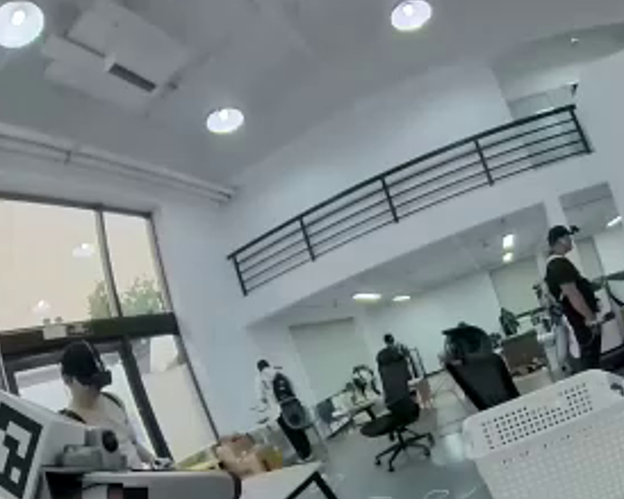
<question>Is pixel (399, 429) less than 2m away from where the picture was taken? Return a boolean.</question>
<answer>False</answer>
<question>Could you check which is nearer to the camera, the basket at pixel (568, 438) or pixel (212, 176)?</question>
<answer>Should be the basket at pixel (568, 438).</answer>
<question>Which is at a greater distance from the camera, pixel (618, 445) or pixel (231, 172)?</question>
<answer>Pixel (231, 172).</answer>
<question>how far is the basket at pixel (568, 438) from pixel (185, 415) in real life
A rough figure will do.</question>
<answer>About 5.6m.</answer>
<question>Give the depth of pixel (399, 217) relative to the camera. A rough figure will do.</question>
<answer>Roughly 5.2m.</answer>
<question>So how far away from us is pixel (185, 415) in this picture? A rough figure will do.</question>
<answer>Its depth is about 5.0m.</answer>
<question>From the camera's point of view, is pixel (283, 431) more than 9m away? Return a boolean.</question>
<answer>False</answer>
